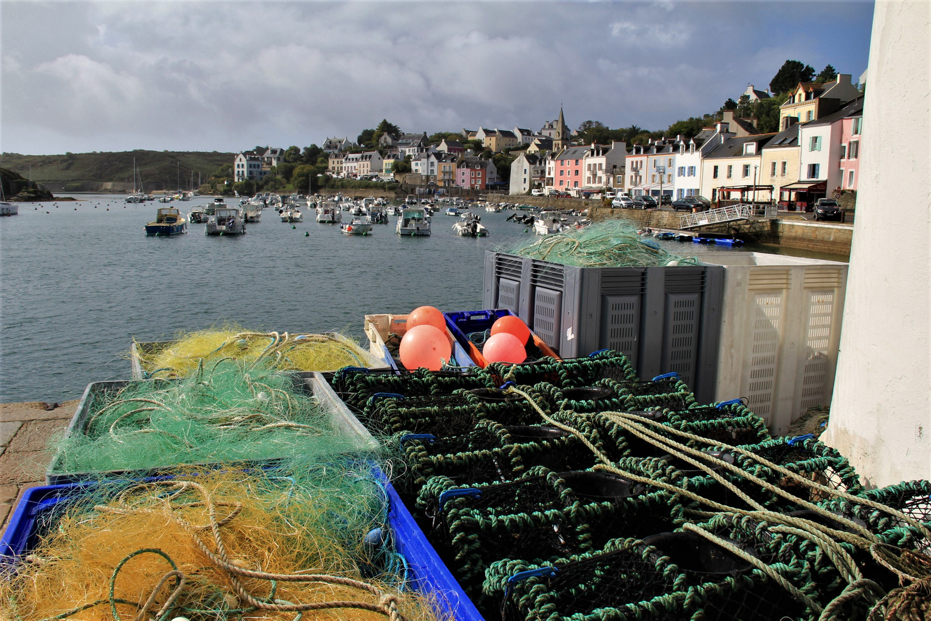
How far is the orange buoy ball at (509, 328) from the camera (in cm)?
576.6
